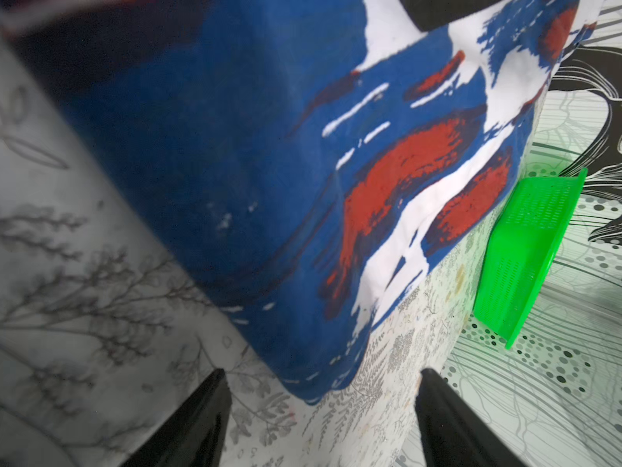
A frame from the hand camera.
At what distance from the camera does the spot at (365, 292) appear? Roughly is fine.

0.12 m

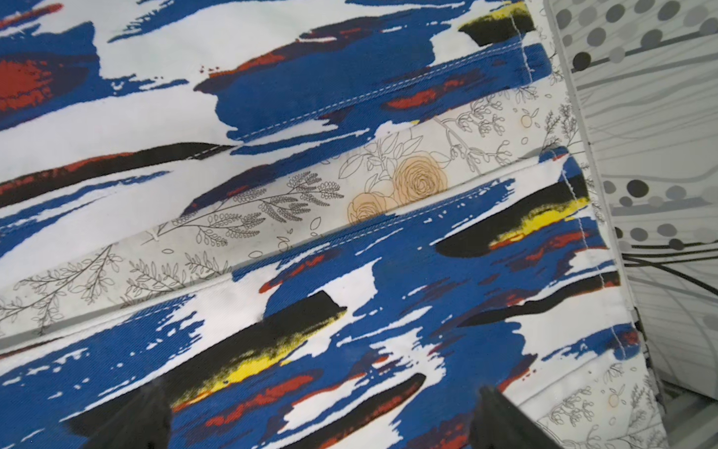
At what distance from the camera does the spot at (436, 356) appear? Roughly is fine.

0.23 m

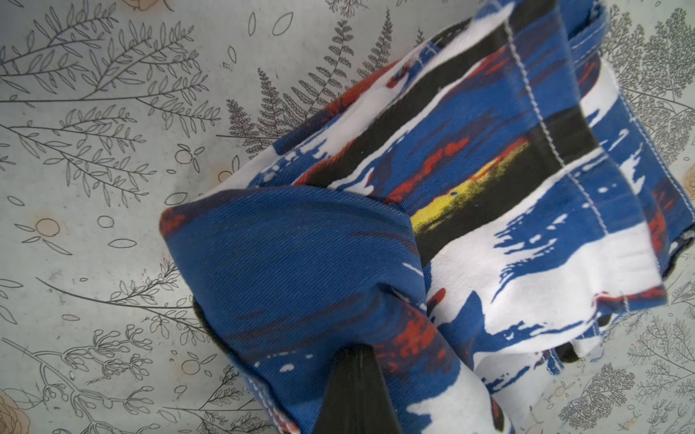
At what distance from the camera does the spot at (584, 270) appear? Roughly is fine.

0.13 m

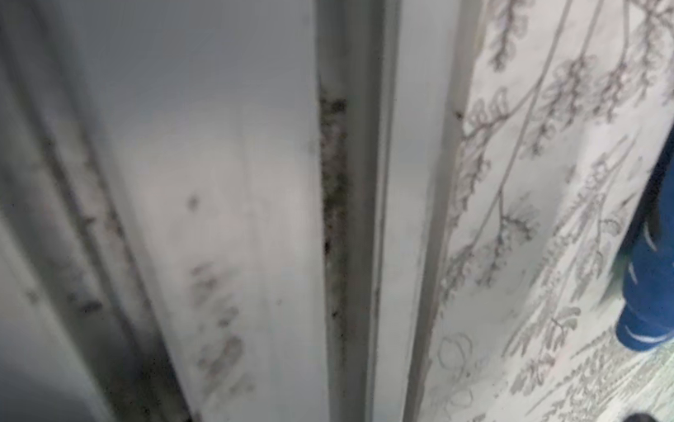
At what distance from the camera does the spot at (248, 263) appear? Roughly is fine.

0.07 m

